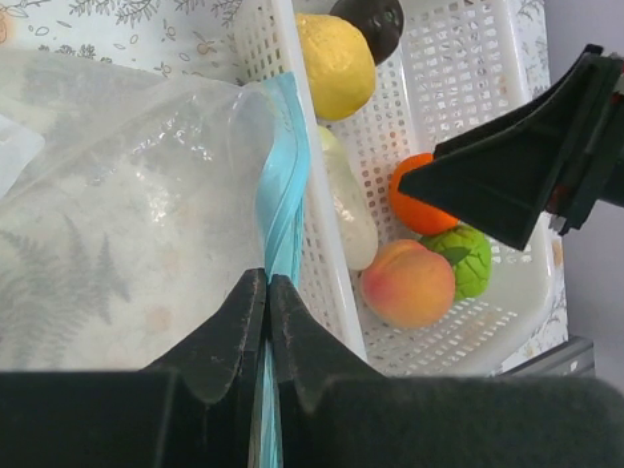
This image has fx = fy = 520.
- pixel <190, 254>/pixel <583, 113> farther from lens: pixel <190, 254>
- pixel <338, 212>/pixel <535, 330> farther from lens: pixel <535, 330>
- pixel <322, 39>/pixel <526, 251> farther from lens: pixel <526, 251>
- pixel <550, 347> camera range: 72.4 cm
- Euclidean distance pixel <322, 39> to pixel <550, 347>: 55.8 cm
